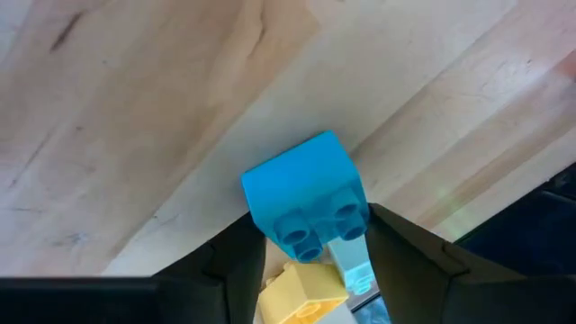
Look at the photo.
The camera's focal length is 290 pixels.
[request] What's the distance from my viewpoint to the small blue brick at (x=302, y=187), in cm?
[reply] It's about 8.5 cm away.
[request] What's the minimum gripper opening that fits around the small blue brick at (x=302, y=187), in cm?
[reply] Somewhere near 3.2 cm.
